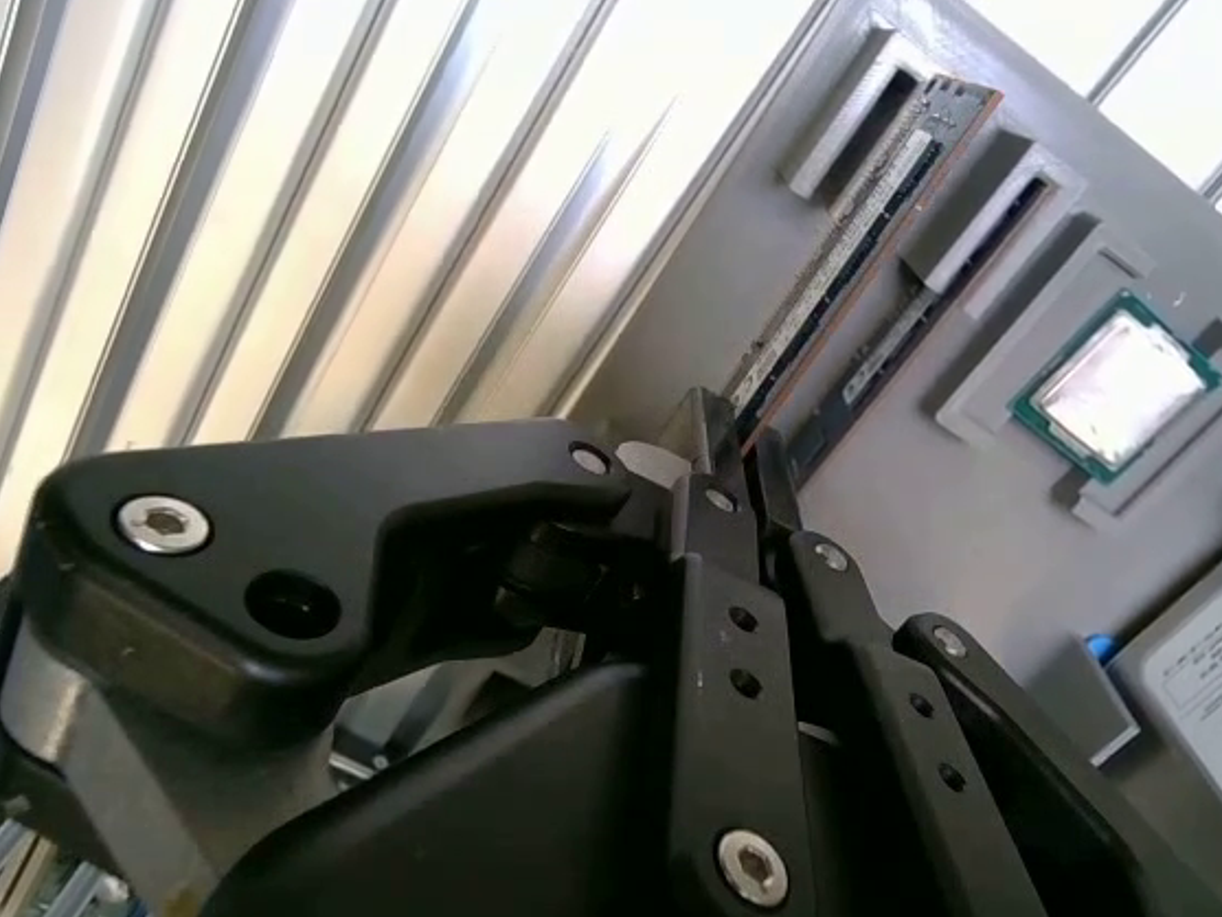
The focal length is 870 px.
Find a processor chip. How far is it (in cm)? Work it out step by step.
Position in the image: (1124, 376)
Endpoints: (1058, 448), (1173, 333)
Span in the image = sqrt((1173 - 1058)**2 + (448 - 333)**2) = 163 px
True span ~ 3.7 cm
Distance = focal length * true span / span in the image = 870 * 3.7 / 163 = 19.7 cm
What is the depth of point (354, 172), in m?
0.203
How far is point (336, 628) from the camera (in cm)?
6.6
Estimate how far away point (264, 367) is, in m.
0.226
